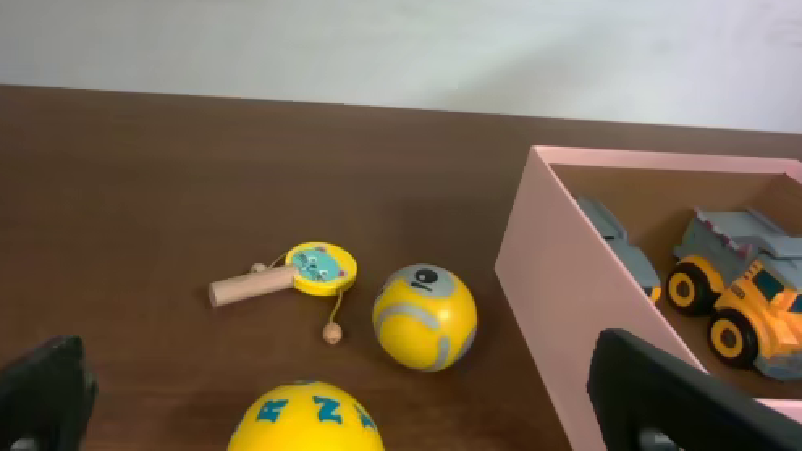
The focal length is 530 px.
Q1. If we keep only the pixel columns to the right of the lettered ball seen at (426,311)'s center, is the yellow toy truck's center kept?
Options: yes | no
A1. yes

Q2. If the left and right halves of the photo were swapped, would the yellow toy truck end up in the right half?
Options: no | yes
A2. no

